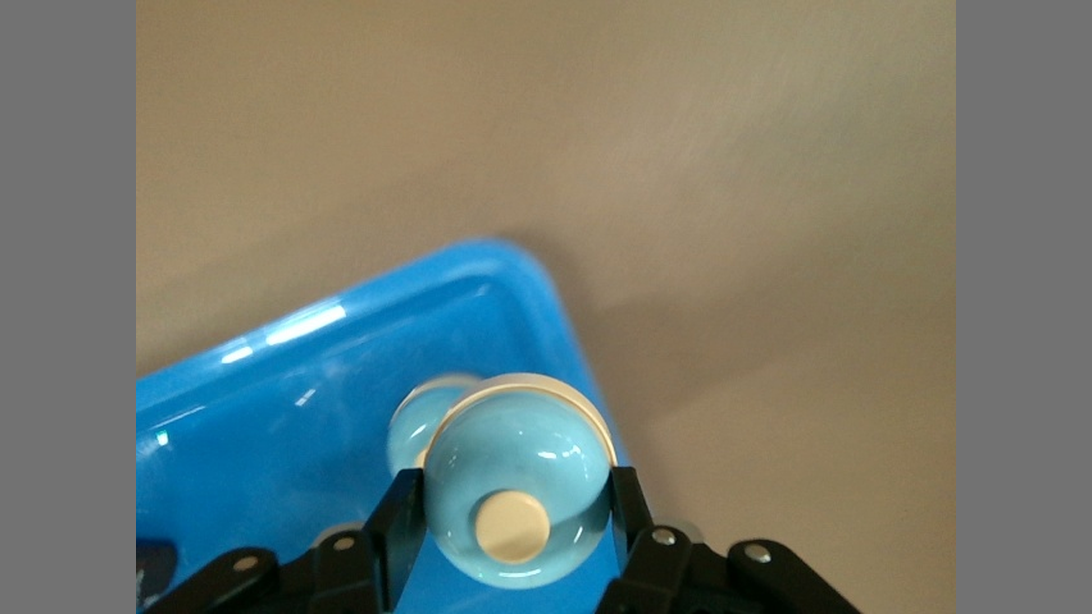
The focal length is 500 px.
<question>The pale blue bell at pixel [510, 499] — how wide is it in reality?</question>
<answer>0.052 m.</answer>
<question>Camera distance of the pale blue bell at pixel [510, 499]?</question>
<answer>0.127 m.</answer>
